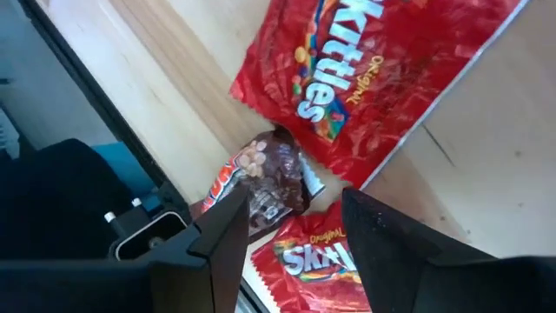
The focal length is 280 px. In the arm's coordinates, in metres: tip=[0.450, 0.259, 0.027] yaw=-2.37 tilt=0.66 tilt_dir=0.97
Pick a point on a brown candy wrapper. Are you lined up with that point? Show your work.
Brown candy wrapper: pixel (263, 168)
Where the gripper would land if lowered vertically: (323, 185)
Offset right in the picture ≈ -0.021 m
Offset up in the picture ≈ 0.007 m
Picture right, in the arm's axes = (cos(yaw), sin(yaw)) = (cos(-2.37), sin(-2.37)) = (-0.717, -0.697)
Picture up, in the arm's axes = (-sin(yaw), cos(yaw)) = (0.697, -0.717)
Move = offset right × picture right + offset up × picture up = -0.021 × (-0.717, -0.697) + 0.007 × (0.697, -0.717) = (0.020, 0.010) m
Target = tip + move = (0.450, 0.259) + (0.020, 0.010) = (0.470, 0.269) m
Length of the move = √(0.020² + 0.010²) = 0.022 m
Lined up (within 0.02 m)? 0.022 ≥ 0.02, so no
